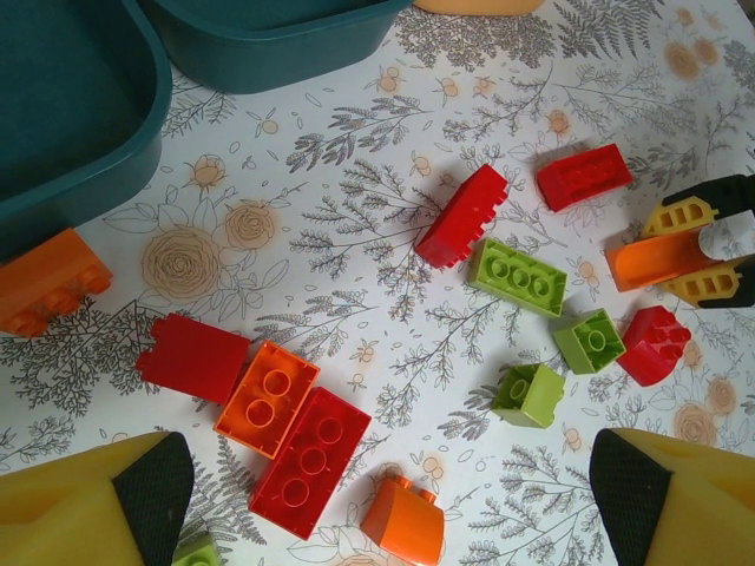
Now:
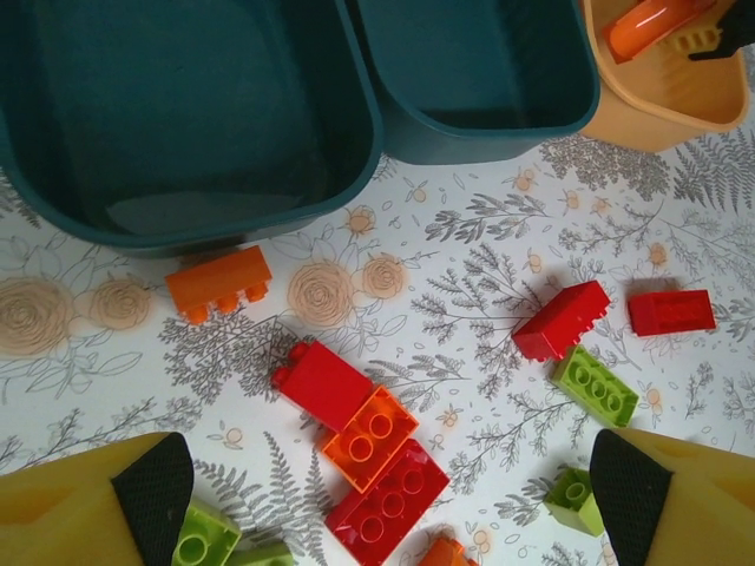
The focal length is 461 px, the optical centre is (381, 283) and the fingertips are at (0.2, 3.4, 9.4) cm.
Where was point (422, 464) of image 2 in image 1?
[335, 409]
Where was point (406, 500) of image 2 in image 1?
[327, 452]
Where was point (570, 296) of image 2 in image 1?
[463, 189]
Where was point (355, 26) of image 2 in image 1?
out of view
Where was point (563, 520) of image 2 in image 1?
[515, 422]
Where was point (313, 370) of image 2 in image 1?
[175, 346]
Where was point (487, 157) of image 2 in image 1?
[336, 63]
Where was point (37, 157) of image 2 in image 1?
out of view
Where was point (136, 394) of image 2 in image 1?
out of view
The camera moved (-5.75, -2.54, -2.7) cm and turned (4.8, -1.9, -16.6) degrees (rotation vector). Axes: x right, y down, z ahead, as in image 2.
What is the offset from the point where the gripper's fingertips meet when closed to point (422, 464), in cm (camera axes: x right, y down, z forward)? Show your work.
In image 1: (335, 409)
Lens distortion: small
Corrected for the turn = (335, 409) rotated by (-4.8, 1.9, 16.6) degrees = (309, 434)
Disparity in x = 309 - 422 = -113 px
Pixels from centre = 309 - 381 = -72 px
Depth = (focal length · move right - pixels from centre · move ahead) / disparity = (461 · (-5.75) - (-72) · (-2.7)) / (-113) = (-2650.75 - 194.4) / (-113) = -2845.15 / (-113) = 25.2 cm
Right of the camera = (x - centre x) · depth / focal length = (422 - 381) · 25.2 / 461 = 2.2 cm
Down from the camera = (y - centre y) · depth / focal length = (464 - 283) · 25.2 / 461 = 9.9 cm
Offset = (right, down, depth) - fingertips = (2.2, 9.9, 25.2) - (0.2, 3.4, 9.4) = (2.0, 6.5, 15.8) cm
Would the fingertips close on that exact spot? no
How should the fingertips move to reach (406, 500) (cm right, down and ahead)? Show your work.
In image 1: (327, 452)
Lens distortion: small
Corrected for the turn = (327, 452) rotated by (-4.8, 1.9, 16.6) degrees = (288, 474)
Disparity in x = 288 - 406 = -118 px
Pixels from centre = 288 - 381 = -93 px
Depth = (focal length · move right - pixels from centre · move ahead) / disparity = (461 · (-5.75) - (-93) · (-2.7)) / (-118) = (-2650.75 - 251.1) / (-118) = -2901.85 / (-118) = 24.6 cm
Right of the camera = (x - centre x) · depth / focal length = (406 - 381) · 24.6 / 461 = 1.3 cm
Down from the camera = (y - centre y) · depth / focal length = (500 - 283) · 24.6 / 461 = 11.6 cm
Offset = (right, down, depth) - fingertips = (1.3, 11.6, 24.6) - (0.2, 3.4, 9.4) = (1.1, 8.2, 15.2) cm
Would the fingertips close on that exact spot? no
